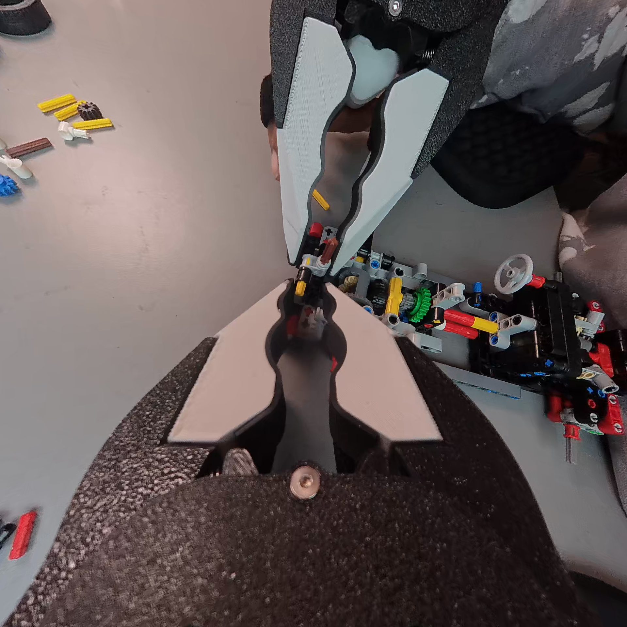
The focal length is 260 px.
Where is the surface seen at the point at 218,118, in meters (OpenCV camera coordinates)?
(-0.077, -0.158, 0.213)

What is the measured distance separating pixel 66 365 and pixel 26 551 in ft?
0.260

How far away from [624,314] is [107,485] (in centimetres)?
27.1

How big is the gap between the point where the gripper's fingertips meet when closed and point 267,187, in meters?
0.101

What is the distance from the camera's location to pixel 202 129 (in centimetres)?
20.7

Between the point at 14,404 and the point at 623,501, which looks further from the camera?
the point at 623,501

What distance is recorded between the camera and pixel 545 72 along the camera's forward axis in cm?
22.0

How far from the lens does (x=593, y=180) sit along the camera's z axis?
276 millimetres

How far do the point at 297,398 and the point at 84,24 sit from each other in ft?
1.141

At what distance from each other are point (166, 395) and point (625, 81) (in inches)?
15.91

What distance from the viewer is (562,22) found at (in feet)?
0.646

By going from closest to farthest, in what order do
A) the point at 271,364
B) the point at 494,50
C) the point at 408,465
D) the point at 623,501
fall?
1. the point at 408,465
2. the point at 271,364
3. the point at 623,501
4. the point at 494,50

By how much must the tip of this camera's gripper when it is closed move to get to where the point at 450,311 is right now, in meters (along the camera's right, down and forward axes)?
(0.086, 0.013, 0.012)

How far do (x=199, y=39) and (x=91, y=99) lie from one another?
11.8cm

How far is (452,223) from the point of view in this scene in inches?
8.79

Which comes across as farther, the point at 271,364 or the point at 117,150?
the point at 117,150

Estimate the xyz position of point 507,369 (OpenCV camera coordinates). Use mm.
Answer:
(121, 35, 164)

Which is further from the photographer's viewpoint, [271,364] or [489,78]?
[489,78]

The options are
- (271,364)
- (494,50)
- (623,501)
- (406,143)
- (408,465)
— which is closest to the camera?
(408,465)

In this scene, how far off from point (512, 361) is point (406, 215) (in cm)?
13.2

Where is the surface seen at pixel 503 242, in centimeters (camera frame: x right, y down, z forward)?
(16.4, -6.1, 22.7)

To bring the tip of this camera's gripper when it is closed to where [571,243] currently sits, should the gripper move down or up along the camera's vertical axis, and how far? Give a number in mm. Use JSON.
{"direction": "up", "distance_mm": 46}

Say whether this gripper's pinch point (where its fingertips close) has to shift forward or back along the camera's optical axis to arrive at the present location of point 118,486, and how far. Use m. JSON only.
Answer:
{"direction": "back", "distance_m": 0.098}

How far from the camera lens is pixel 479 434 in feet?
0.212

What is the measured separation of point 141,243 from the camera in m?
0.167

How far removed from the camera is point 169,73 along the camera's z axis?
21.9cm

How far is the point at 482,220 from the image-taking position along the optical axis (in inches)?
9.08
